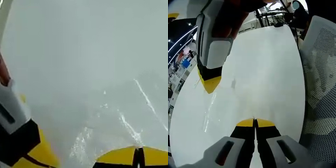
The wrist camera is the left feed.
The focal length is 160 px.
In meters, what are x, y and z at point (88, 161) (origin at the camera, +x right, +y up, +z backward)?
(-0.001, -0.106, -0.208)

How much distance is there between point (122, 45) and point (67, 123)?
202 millimetres

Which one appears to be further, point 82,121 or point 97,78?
point 97,78

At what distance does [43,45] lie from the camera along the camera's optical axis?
13.00 inches

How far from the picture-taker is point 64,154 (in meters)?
0.214

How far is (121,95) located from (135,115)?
0.042m

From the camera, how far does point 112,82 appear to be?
28.3 centimetres

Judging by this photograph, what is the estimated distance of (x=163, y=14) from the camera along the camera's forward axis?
43.0 centimetres

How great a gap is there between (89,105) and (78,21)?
22.1 cm

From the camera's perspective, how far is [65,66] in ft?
0.986

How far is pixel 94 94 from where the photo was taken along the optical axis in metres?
0.269

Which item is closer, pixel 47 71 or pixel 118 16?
pixel 47 71

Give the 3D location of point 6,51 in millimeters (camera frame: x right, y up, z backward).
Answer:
(-170, 60, -317)

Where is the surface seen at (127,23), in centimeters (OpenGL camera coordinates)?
(10.7, 15.6, -38.7)

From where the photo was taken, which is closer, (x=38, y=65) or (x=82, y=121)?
(x=82, y=121)

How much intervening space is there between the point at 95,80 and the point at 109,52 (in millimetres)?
76

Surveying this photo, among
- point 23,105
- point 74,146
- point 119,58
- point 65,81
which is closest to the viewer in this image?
point 23,105

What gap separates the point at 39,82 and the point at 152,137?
0.668 feet

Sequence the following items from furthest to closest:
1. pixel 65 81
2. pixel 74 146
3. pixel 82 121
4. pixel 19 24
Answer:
pixel 19 24, pixel 65 81, pixel 82 121, pixel 74 146

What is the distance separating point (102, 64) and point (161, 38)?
179 millimetres

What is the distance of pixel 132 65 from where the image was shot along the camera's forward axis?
306mm

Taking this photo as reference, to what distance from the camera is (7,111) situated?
0.359ft

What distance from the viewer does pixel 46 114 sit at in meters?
0.247
